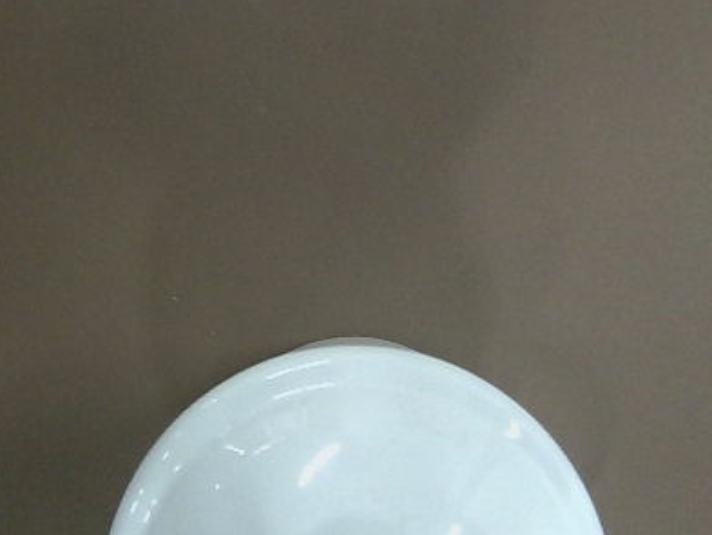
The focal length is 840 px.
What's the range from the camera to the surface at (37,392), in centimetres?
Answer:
28.8 centimetres.
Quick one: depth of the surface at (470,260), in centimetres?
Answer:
28.9 centimetres.
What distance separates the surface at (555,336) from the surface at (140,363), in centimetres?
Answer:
14.1 centimetres.
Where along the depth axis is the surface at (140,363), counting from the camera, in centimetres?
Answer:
28.8 centimetres.
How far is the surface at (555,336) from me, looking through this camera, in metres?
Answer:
0.289 metres.
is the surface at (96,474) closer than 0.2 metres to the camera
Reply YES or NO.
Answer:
NO.
